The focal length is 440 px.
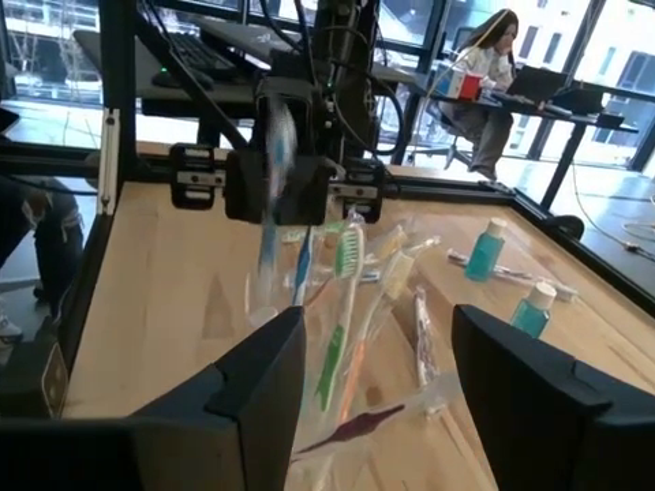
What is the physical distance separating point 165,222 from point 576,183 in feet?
14.915

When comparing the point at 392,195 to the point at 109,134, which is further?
the point at 392,195

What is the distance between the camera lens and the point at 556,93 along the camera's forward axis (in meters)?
2.783

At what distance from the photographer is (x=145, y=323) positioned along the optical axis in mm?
424

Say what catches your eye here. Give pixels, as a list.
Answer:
- upright wrapped toothbrush (274,177)

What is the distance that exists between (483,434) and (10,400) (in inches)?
12.07

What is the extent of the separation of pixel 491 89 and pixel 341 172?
2644mm

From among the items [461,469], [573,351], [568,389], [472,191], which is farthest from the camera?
[472,191]

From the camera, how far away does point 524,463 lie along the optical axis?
0.072 m

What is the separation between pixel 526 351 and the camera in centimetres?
7.6

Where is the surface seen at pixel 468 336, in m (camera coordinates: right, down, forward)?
(0.030, 0.019, 0.093)

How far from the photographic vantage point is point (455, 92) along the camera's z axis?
93.30 inches

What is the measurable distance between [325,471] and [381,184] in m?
0.233

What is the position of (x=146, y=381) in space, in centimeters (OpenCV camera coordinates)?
(-14.9, 11.2, 36.9)

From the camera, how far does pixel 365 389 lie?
15.86 inches

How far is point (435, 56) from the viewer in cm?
365.0

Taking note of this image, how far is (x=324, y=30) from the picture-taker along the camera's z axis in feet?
1.560

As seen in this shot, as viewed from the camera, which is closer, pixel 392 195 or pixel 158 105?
pixel 392 195
